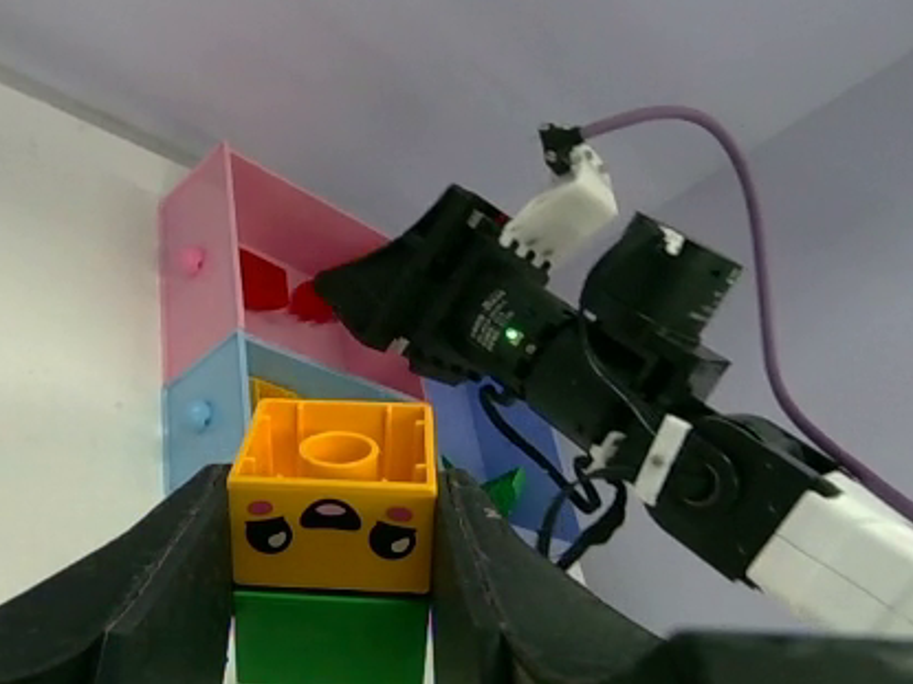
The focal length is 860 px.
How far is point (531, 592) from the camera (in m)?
0.090
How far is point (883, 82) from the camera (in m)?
0.746
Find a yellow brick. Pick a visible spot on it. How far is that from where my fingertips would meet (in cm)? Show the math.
Where the fingertips would meet: at (327, 486), depth ≈ 14.9 cm
Yellow brick: at (331, 484), depth ≈ 12.6 cm
Forward = object depth − fingertip depth = 12.6 − 14.9 = -2.3 cm
Right of the fingertips ≈ 0.1 cm
Down from the fingertips ≈ -0.3 cm
Distance = √(forward² + right² + down²) = √((-2.3)² + 0.1² + (-0.3)²) = 2.3 cm
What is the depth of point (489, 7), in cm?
61.7
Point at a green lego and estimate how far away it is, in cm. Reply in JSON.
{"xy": [335, 641], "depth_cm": 13.5}
